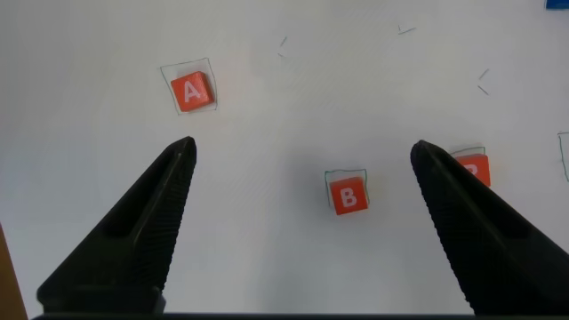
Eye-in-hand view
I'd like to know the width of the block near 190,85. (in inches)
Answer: 1.3
